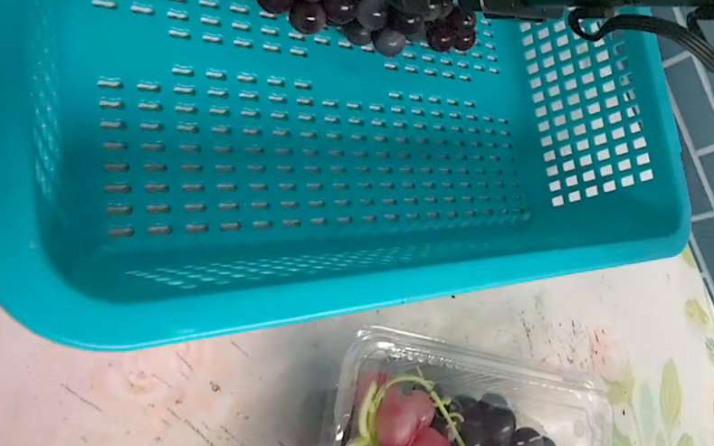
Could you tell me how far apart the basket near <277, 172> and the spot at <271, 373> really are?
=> 9.3 cm
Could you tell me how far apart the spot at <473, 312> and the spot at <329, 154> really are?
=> 13.0 cm
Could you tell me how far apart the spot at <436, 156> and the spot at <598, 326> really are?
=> 18.2 cm
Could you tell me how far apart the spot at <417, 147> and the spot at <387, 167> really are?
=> 2.6 cm
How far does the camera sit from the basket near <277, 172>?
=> 33.8 cm
